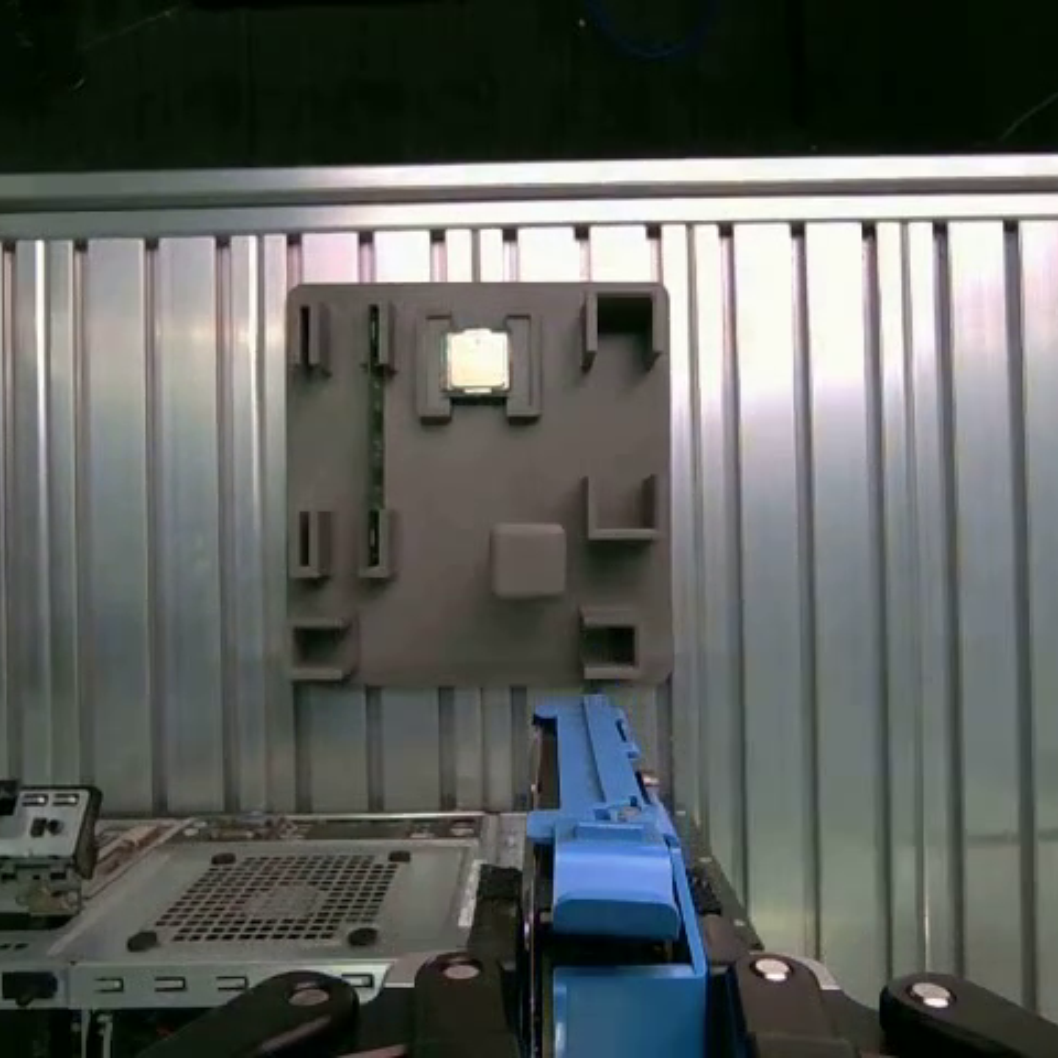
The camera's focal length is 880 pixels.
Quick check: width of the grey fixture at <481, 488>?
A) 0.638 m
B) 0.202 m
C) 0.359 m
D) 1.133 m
B
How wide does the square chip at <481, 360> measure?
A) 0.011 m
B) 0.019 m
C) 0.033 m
C
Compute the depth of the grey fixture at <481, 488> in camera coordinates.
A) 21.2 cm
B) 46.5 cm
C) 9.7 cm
B
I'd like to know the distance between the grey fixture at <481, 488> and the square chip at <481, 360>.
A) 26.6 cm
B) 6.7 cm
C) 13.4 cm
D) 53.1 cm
B
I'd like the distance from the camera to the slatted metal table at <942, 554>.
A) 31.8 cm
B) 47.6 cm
B
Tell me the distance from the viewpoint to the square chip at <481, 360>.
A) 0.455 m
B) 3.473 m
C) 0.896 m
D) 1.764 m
A
